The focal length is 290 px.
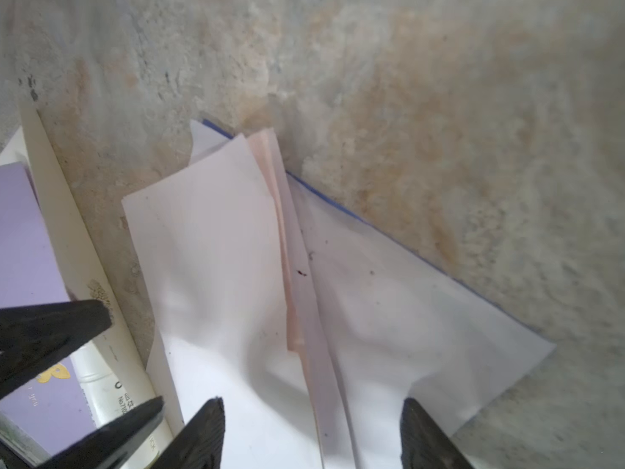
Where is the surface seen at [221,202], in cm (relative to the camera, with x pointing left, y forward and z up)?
(3.5, 10.9, 1.1)

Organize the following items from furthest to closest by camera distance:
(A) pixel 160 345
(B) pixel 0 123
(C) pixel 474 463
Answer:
(B) pixel 0 123
(A) pixel 160 345
(C) pixel 474 463

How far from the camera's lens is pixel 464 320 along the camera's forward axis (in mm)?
80

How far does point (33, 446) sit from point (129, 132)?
389 mm

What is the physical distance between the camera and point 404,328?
0.290 ft

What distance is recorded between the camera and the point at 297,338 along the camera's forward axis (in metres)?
0.103

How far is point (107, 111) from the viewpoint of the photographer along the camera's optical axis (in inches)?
5.06

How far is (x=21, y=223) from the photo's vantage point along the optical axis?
0.152 m

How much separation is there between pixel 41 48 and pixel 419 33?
174 mm

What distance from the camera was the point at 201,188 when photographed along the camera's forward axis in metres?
0.112

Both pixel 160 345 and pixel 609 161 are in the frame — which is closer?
pixel 609 161

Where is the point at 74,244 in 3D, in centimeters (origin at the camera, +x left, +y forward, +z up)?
(12.0, 14.1, -0.5)

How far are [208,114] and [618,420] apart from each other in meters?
0.146

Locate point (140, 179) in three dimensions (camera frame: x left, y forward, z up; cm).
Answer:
(7.8, 12.8, 2.3)

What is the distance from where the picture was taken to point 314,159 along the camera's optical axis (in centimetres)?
9.1

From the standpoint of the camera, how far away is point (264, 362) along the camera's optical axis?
0.113 meters

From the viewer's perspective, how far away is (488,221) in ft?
0.244

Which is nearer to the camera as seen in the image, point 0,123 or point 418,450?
point 418,450

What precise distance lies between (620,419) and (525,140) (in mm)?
68

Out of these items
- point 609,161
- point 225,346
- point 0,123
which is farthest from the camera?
point 0,123

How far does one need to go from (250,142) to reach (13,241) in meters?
0.154

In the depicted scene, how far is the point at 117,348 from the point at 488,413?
6.58 inches

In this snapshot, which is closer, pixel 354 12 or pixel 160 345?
pixel 354 12
